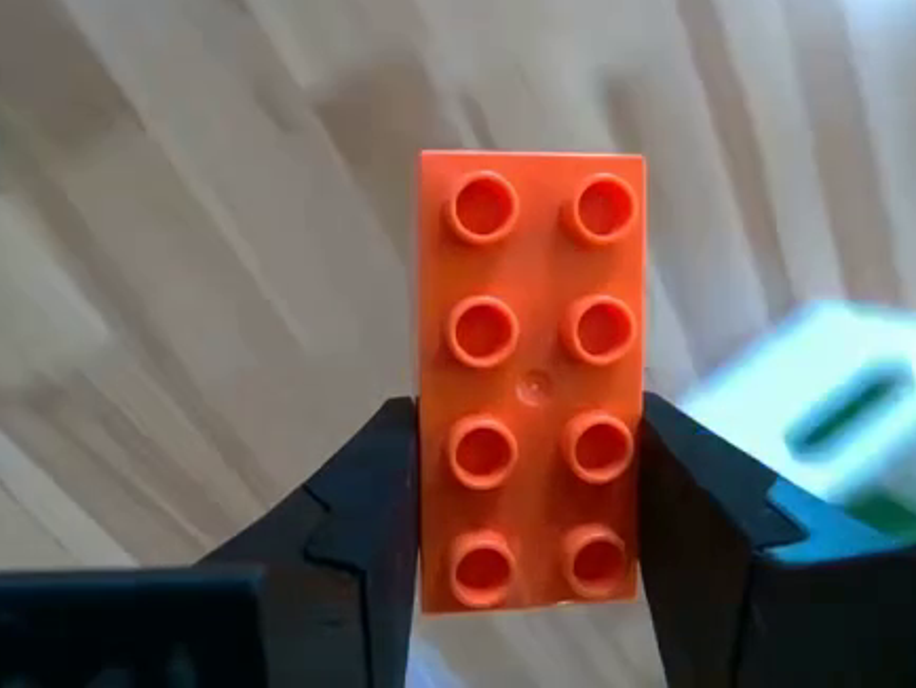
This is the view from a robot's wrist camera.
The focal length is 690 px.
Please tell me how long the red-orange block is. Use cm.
Estimated 6.1 centimeters.
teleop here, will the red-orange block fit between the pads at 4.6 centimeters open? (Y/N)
Y.
